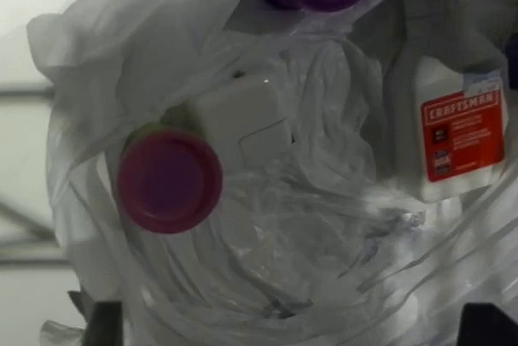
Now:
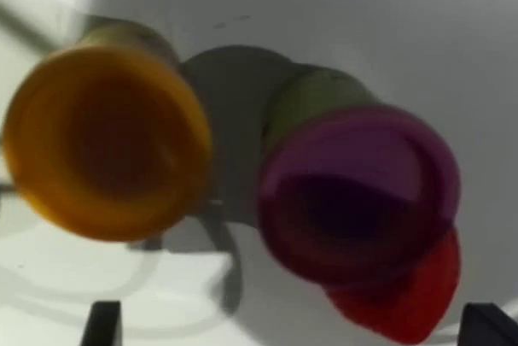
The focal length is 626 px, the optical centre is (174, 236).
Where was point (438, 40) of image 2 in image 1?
out of view
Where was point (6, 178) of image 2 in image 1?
out of view
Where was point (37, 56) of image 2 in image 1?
out of view
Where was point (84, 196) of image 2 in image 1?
out of view
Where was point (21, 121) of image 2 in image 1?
out of view
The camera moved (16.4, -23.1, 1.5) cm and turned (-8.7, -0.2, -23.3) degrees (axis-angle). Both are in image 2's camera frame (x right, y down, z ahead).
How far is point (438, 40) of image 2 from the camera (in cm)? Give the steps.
In image 1: out of view, so can't triangulate
Estimated depth ~ 19.0 cm
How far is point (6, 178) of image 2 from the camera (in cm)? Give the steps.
In image 1: out of view, so can't triangulate
Estimated depth ~ 21.9 cm
